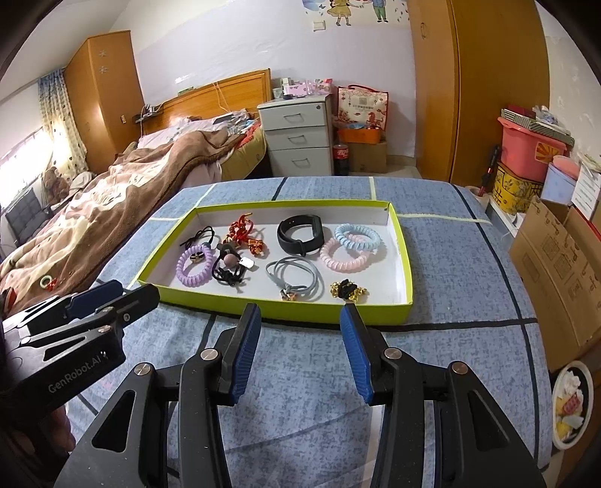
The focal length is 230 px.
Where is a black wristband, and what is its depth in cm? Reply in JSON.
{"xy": [293, 246], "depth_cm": 24.7}
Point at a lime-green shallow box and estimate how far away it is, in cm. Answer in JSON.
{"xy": [376, 216], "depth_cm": 27.4}
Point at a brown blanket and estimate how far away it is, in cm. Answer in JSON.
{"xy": [151, 173], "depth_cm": 91.7}
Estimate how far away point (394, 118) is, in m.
1.383
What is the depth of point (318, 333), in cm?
18.3
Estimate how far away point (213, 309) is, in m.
0.206
